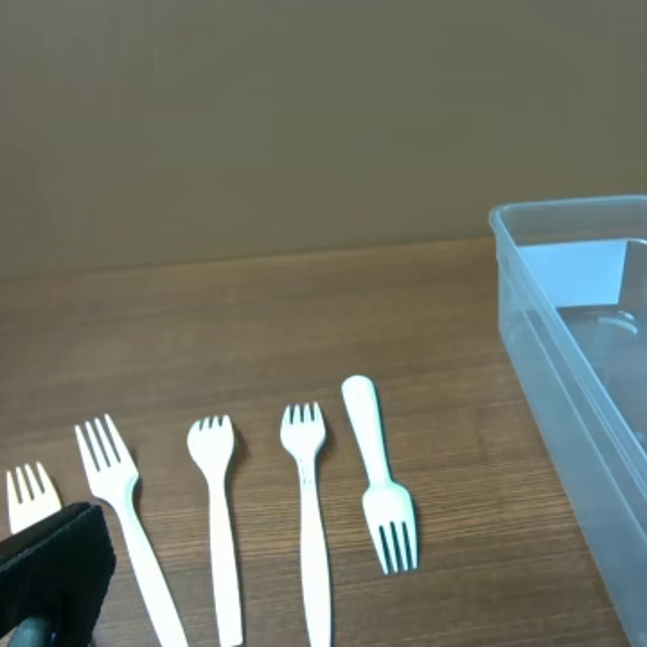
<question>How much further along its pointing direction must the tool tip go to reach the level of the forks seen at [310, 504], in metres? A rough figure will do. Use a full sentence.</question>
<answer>The approach depth from the fingertips to the forks seen at [310, 504] is about 0.18m.</answer>
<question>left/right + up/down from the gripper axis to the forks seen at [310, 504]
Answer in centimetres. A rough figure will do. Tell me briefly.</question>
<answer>It's 4cm left and 16cm down.</answer>
